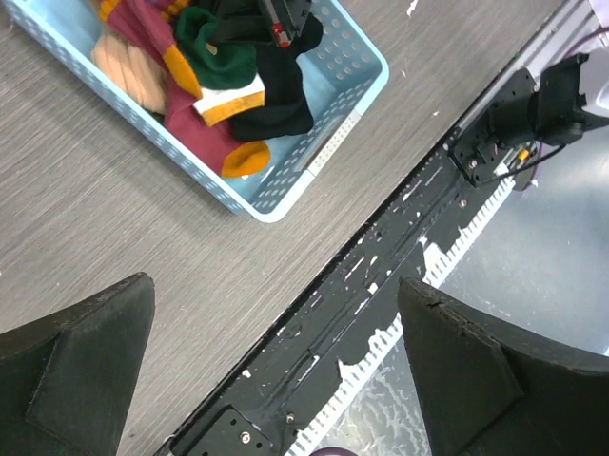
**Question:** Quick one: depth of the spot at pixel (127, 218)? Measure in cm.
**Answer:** around 38 cm

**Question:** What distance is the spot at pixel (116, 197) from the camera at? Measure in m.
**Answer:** around 0.37 m

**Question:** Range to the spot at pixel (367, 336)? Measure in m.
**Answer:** around 0.49 m

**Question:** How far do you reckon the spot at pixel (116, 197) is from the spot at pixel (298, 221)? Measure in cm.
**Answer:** around 19 cm

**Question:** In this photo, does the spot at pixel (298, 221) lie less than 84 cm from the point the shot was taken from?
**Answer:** yep

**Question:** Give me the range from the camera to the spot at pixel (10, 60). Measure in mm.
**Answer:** around 338 mm

